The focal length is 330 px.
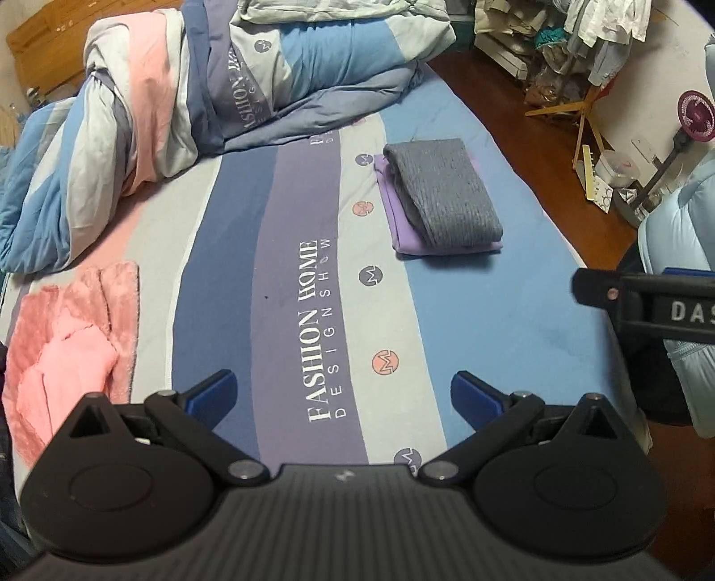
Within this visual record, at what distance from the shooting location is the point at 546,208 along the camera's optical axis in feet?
3.88

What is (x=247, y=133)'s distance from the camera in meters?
0.72

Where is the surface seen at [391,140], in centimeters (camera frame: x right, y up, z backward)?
(12.2, 36.1, -70.9)

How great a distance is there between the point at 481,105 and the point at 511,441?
1876 millimetres

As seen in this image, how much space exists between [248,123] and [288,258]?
38.5 centimetres

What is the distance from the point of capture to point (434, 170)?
0.50 metres

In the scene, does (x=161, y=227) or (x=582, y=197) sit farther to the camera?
(x=582, y=197)

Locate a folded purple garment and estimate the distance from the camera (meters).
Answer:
(397, 219), 0.567 meters

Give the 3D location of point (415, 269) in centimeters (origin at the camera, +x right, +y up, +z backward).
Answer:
(13.2, 4.6, -56.7)

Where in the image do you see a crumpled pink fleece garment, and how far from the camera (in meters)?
[67, 340], 0.483 meters

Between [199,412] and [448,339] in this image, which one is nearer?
[199,412]

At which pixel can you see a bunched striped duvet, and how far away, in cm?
[201,90], 59.3 cm

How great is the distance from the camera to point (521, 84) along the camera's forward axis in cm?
153.3

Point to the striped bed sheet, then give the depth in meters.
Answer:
(268, 250), 0.600 meters

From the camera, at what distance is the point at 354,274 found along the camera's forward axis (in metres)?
0.57

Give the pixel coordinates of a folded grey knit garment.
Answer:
(444,195)

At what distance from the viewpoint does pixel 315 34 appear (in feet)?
1.99

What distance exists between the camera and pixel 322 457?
0.45 meters

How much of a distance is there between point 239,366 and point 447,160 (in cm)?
48.2

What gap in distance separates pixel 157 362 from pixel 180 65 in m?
0.64

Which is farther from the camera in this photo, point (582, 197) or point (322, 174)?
point (582, 197)

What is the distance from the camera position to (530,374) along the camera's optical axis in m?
0.48
